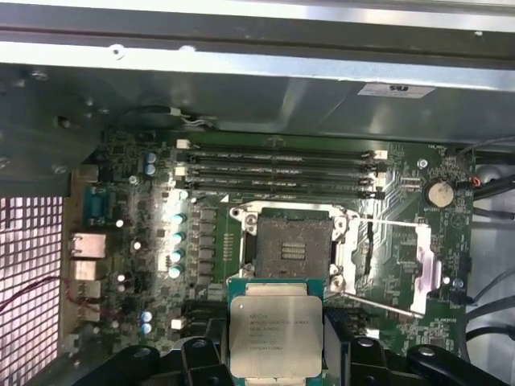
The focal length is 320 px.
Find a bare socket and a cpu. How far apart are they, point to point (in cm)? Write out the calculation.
Bare socket: at (294, 250), depth ~ 25.3 cm
Cpu: at (275, 330), depth ~ 14.8 cm
Difference in the image plane ~ 2.9 cm
Depth difference = 25.3 - 14.8 = 10.5 cm
Distance = sqrt(difference in the image plane**2 + depth difference**2) = sqrt(2.9**2 + 10.5**2) = 10.9 cm
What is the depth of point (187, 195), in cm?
24.8
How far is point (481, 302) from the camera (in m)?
0.271
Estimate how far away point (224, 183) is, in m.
0.253
